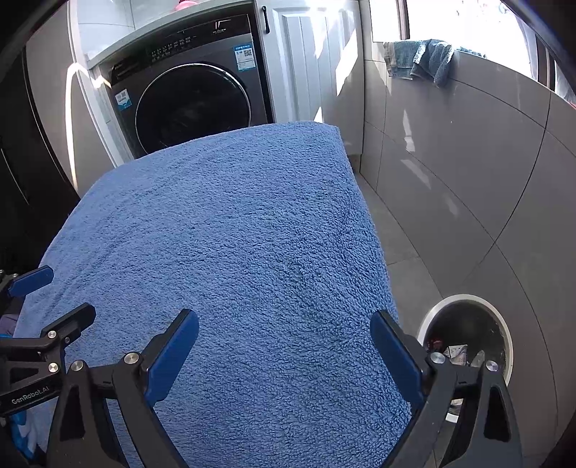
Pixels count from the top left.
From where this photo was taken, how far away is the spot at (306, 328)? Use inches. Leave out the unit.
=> 5.5
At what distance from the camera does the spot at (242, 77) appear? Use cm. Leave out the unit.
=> 62.3
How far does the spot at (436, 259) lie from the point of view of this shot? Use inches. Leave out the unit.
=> 23.8
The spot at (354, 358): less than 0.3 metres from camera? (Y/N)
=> Y.
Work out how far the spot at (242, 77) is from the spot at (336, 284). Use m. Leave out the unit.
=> 0.832
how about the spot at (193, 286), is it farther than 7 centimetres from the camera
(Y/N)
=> Y.
